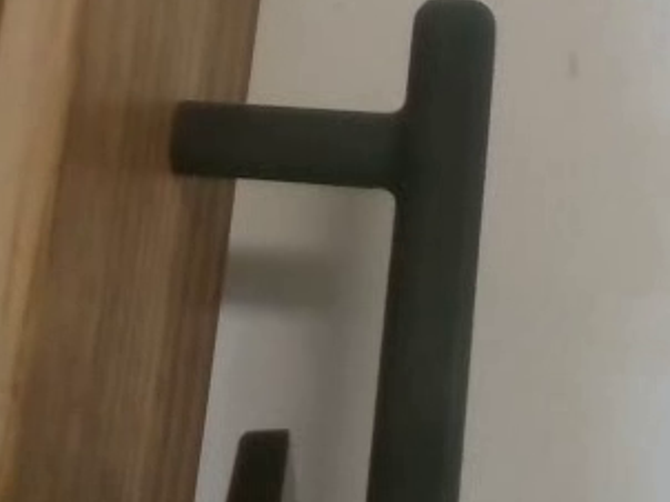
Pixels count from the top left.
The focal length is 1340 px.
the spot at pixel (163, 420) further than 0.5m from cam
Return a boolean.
false
